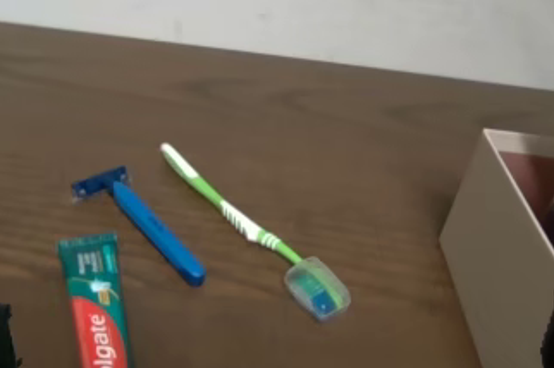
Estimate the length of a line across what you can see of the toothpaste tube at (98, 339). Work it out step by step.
Actual size ≈ 2.2 cm
Edges: (80, 342), (128, 335)
Apparent size = √((128 − 80)² + (342 − 335)²) = 49 px
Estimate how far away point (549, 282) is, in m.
0.260
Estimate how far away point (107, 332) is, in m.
0.266
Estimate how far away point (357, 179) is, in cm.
44.2
